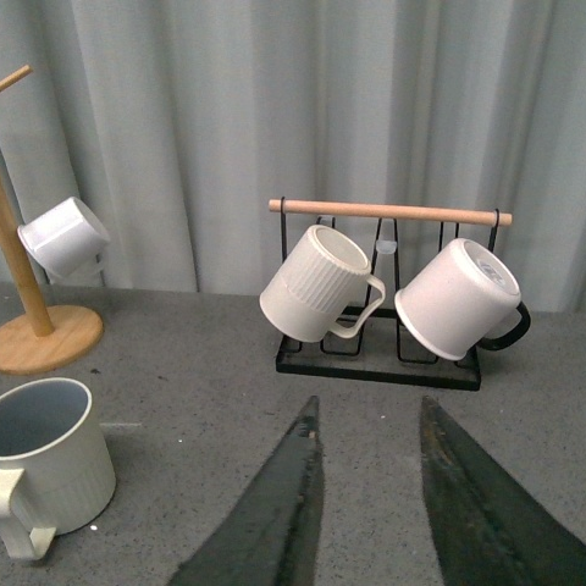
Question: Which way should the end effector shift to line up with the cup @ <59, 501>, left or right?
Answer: left

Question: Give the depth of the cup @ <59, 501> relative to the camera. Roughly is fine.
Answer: around 14 in

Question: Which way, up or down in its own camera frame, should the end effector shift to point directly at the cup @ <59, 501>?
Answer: down

